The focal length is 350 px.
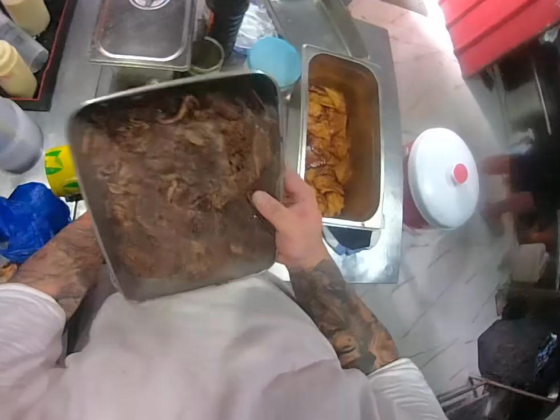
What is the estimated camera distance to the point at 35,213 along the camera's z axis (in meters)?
0.450

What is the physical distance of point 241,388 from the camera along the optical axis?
0.273m

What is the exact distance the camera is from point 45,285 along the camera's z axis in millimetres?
327

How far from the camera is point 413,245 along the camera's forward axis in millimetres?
1775

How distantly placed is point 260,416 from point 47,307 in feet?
0.812

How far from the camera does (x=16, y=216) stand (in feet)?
1.400

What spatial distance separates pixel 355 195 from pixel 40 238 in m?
0.591

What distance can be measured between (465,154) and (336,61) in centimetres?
50.8

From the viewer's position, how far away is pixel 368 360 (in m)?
0.437

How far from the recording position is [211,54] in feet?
1.939

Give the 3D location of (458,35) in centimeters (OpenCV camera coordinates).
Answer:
(133.4, -111.9, 199.6)

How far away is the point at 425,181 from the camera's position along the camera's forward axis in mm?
846

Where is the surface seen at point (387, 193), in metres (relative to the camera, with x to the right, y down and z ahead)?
(0.246, -0.033, 0.769)

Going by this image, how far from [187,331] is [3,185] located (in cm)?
53.2

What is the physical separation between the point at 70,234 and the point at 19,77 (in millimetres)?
325

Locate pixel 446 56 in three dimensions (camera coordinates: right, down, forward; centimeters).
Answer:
(119.0, -96.0, 200.6)

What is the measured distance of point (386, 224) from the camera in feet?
2.496
